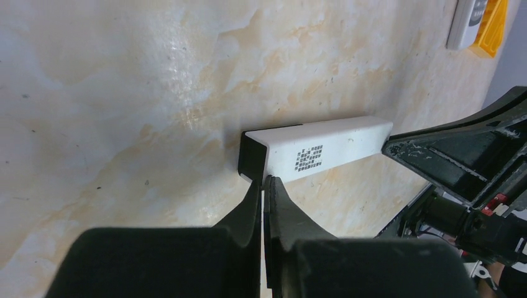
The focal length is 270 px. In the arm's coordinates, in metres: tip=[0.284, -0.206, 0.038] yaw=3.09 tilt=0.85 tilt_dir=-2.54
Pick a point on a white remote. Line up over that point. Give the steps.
White remote: at (475, 15)
Where the gripper would land: (250, 173)
Offset right in the image ~ 0.318 m
Offset up in the image ~ 0.102 m
Image right, in the arm's axes = (cos(yaw), sin(yaw)) = (cos(3.09), sin(3.09)) = (-0.999, 0.052)
Image up, in the arm's axes = (-sin(yaw), cos(yaw)) = (-0.052, -0.999)
Move = offset right * image right + offset up * image up = 0.318 * (-0.999, 0.052) + 0.102 * (-0.052, -0.999) = (-0.323, -0.085) m
New position = tip + move = (0.284, -0.206) + (-0.323, -0.085) = (-0.039, -0.291) m
Distance to move = sqrt((-0.323)**2 + (-0.085)**2) = 0.334 m
Already lined up (within 0.02 m)? 0.334 >= 0.02, so no
